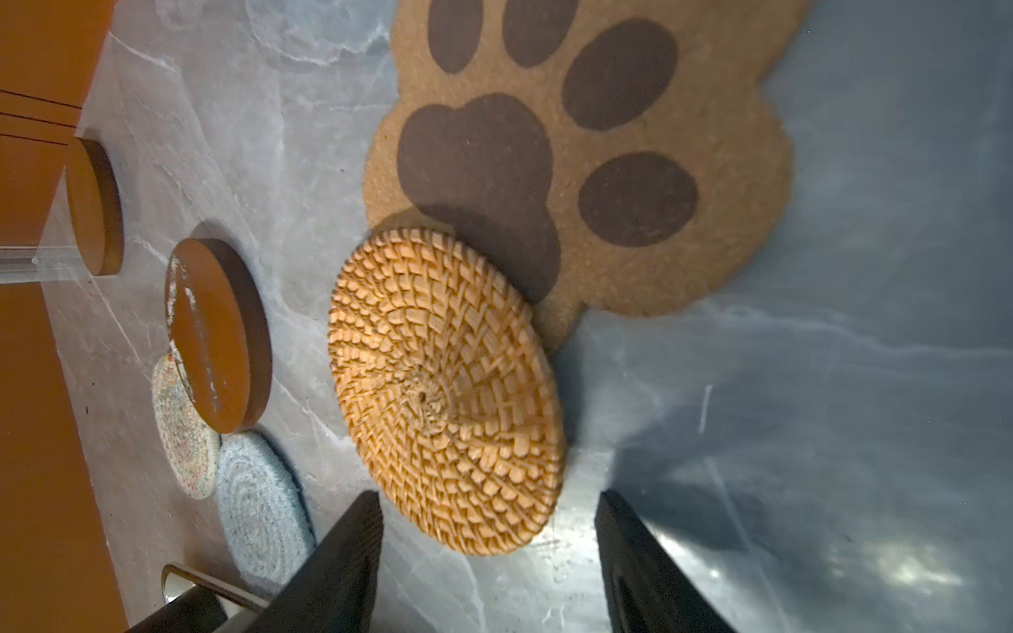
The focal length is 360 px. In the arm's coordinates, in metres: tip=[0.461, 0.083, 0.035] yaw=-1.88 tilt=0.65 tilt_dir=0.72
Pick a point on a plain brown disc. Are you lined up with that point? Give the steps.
Plain brown disc: pixel (219, 339)
Where the gripper would land if lowered straight down: (512, 485)
Offset right in the picture ≈ -0.185 m
Offset up in the picture ≈ 0.018 m
Picture right, in the arm's axes = (cos(yaw), sin(yaw)) = (cos(-1.88), sin(-1.88)) = (-0.304, -0.953)
Picture up, in the arm's axes = (-sin(yaw), cos(yaw)) = (0.953, -0.304)
Move = offset right · picture right + offset up · picture up = -0.185 · (-0.304, -0.953) + 0.018 · (0.953, -0.304) = (0.073, 0.171) m
Target = tip + move = (0.461, 0.083) + (0.073, 0.171) = (0.534, 0.254) m
Length of the move = √(0.073² + 0.171²) = 0.186 m
Lined up (within 0.02 m)? 0.186 ≥ 0.02, so no
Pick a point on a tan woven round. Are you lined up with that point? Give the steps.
Tan woven round: pixel (445, 383)
Where the gripper would land if lowered straight down: (512, 485)
Offset right in the picture ≈ -0.025 m
Offset up in the picture ≈ 0.025 m
Picture right, in the arm's axes = (cos(yaw), sin(yaw)) = (cos(-1.88), sin(-1.88)) = (-0.304, -0.953)
Picture up, in the arm's axes = (-sin(yaw), cos(yaw)) = (0.953, -0.304)
Move = offset right · picture right + offset up · picture up = -0.025 · (-0.304, -0.953) + 0.025 · (0.953, -0.304) = (0.031, 0.016) m
Target = tip + move = (0.461, 0.083) + (0.031, 0.016) = (0.492, 0.099) m
Length of the move = √(0.031² + 0.016²) = 0.035 m
Lined up (within 0.02 m)? 0.035 ≥ 0.02, so no
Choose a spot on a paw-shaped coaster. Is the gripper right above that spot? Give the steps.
Paw-shaped coaster: pixel (582, 137)
Where the gripper would land if lowered straight down: (512, 485)
Offset right in the picture ≈ 0.016 m
Offset up in the picture ≈ 0.089 m
Picture right, in the arm's axes = (cos(yaw), sin(yaw)) = (cos(-1.88), sin(-1.88)) = (-0.304, -0.953)
Picture up, in the arm's axes = (-sin(yaw), cos(yaw)) = (0.953, -0.304)
Move = offset right · picture right + offset up · picture up = 0.016 · (-0.304, -0.953) + 0.089 · (0.953, -0.304) = (0.080, -0.042) m
Target = tip + move = (0.461, 0.083) + (0.080, -0.042) = (0.541, 0.041) m
Length of the move = √(0.080² + (-0.042)²) = 0.090 m
Lined up (within 0.02 m)? 0.090 ≥ 0.02, so no
